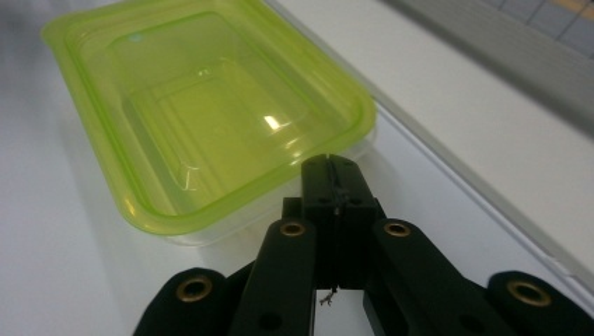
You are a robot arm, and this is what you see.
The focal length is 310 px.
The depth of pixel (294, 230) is 7.1 cm.
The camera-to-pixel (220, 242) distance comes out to 14.8 cm.
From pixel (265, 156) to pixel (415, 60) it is 12.6 cm.
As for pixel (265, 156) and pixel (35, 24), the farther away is pixel (35, 24).
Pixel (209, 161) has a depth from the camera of 17.4 cm.
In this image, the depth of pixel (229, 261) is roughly 14.3 cm.
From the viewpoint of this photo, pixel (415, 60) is 21.1 cm away.
